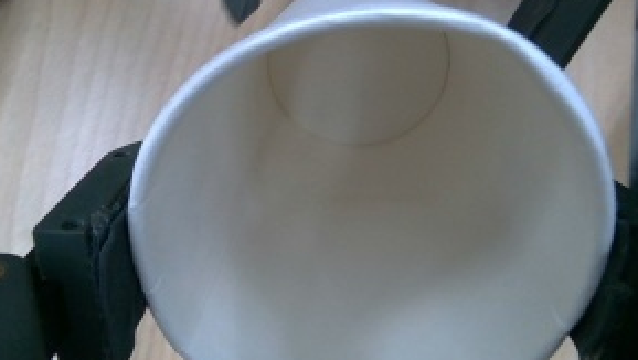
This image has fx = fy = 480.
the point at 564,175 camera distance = 3 inches
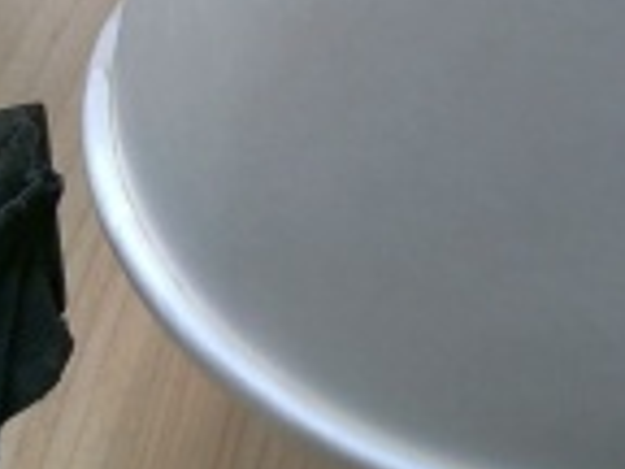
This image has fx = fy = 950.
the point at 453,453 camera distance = 3 inches
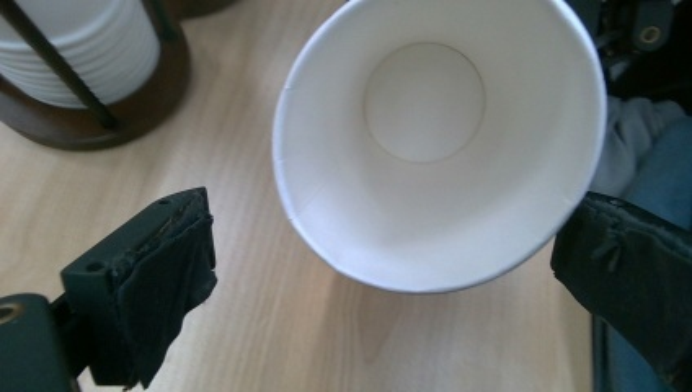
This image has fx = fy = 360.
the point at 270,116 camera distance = 8 inches
